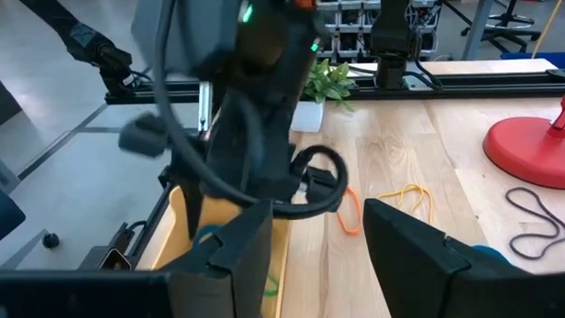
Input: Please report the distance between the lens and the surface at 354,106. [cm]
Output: 59.2
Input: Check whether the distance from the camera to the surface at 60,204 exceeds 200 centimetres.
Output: no
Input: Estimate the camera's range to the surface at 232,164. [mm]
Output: 186
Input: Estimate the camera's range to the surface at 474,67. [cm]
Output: 65.4
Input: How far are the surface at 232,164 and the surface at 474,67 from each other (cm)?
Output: 69.2
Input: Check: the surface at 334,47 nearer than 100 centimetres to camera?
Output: no
